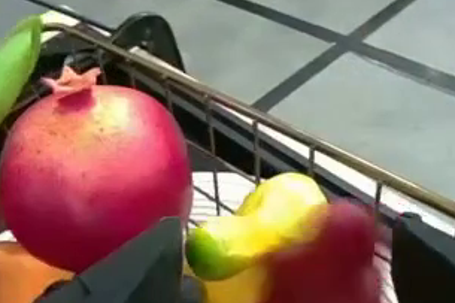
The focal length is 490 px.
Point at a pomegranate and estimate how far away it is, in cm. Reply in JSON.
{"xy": [94, 161], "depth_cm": 17.8}
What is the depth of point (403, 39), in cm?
178.7
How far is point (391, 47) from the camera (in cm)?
177.0
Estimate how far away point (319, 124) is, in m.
1.55
